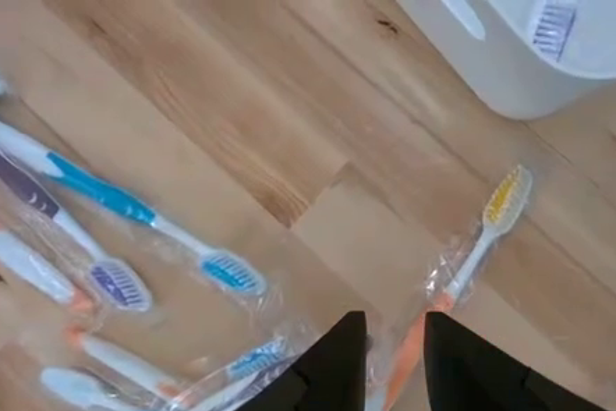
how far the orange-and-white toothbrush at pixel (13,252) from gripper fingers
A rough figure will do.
Around 0.22 m to the orange-and-white toothbrush at pixel (13,252).
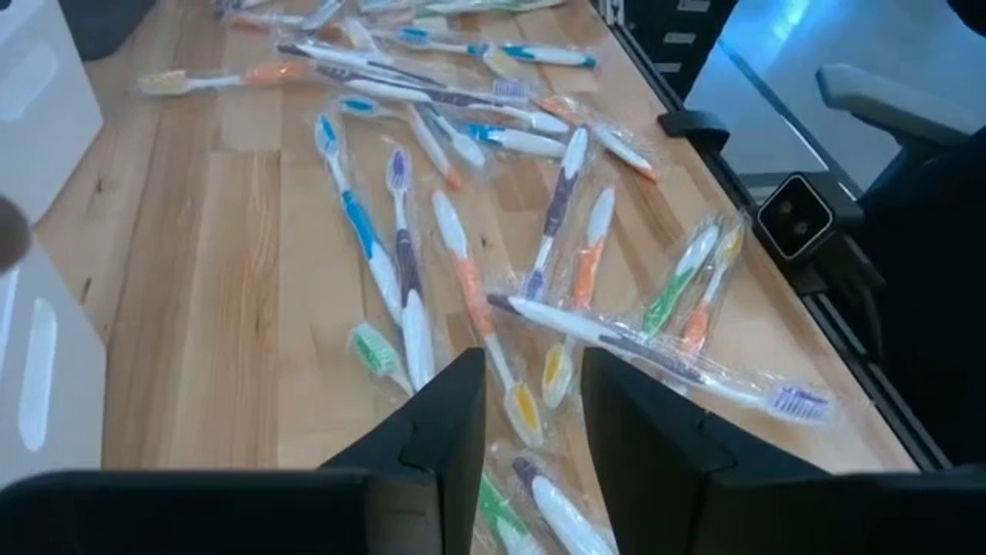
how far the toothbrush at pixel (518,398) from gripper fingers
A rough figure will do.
Around 0.14 m to the toothbrush at pixel (518,398).
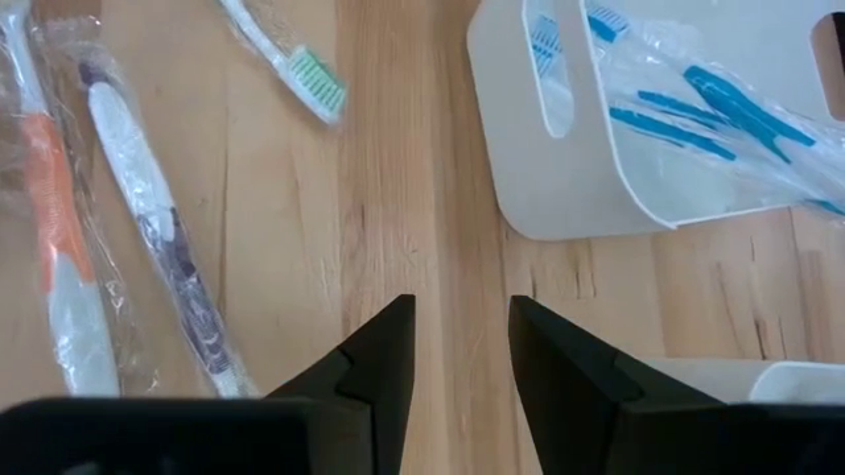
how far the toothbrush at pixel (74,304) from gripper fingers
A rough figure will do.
Around 0.13 m to the toothbrush at pixel (74,304).
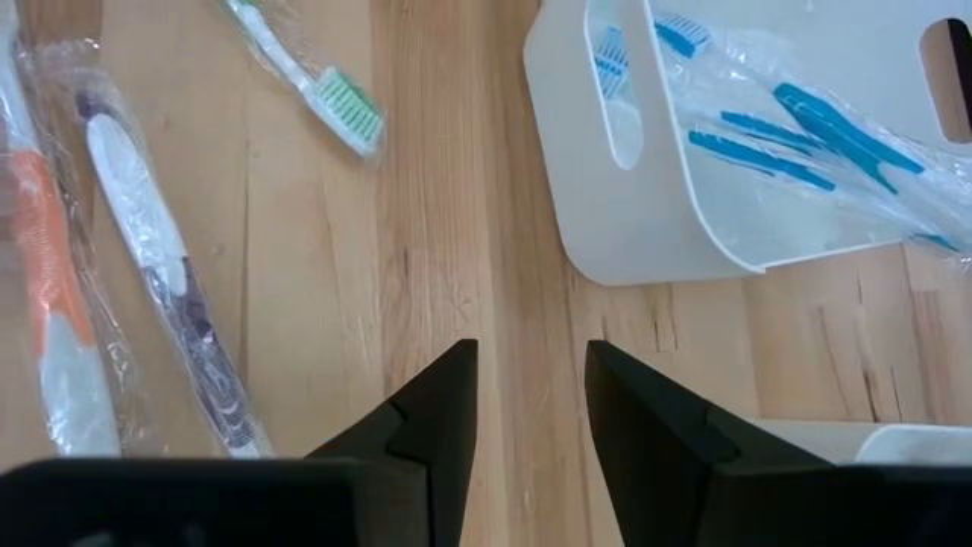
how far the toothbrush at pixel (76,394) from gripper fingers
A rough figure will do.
Around 0.13 m to the toothbrush at pixel (76,394).
